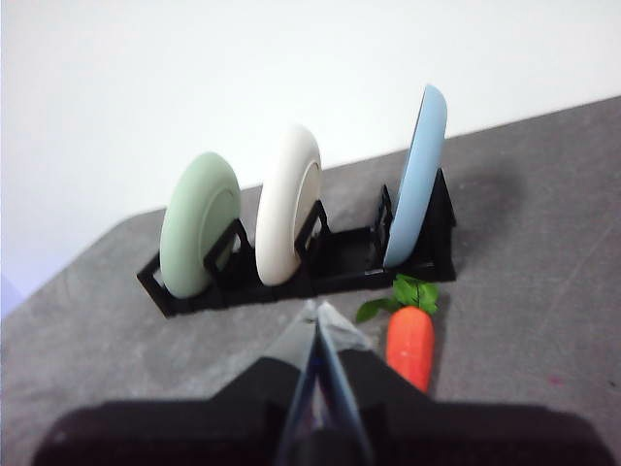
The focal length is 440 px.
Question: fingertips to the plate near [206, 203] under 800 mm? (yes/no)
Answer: yes

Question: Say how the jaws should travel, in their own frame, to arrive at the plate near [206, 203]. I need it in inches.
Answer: left 5.3 in, down 3.4 in and forward 15.4 in

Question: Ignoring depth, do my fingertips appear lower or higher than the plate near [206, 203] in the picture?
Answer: lower

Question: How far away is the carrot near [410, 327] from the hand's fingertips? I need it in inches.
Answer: about 10.4 in

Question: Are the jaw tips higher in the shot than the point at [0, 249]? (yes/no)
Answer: no

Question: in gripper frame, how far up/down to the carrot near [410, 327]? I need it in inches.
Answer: down 5.6 in

